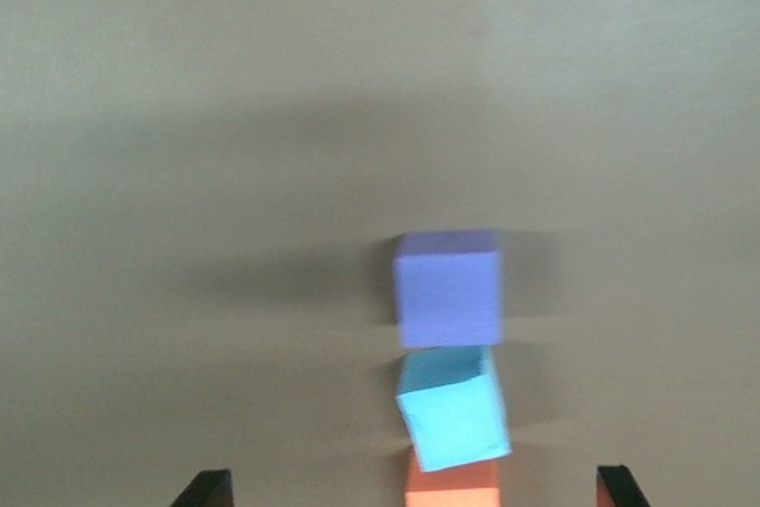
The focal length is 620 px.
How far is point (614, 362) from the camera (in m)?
0.45
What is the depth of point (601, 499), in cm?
14.1
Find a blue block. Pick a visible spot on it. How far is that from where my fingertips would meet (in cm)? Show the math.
Where the fingertips would meet: pixel (415, 477), depth ≈ 16.4 cm
Blue block: pixel (450, 394), depth ≈ 39.7 cm
Forward = object depth - fingertip depth = 39.7 - 16.4 = 23.3 cm
Right of the fingertips ≈ 0.7 cm
Down from the fingertips ≈ 3.1 cm
Distance = √(forward² + right² + down²) = √(23.3² + 0.7² + 3.1²) = 23.5 cm
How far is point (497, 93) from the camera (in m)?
0.39
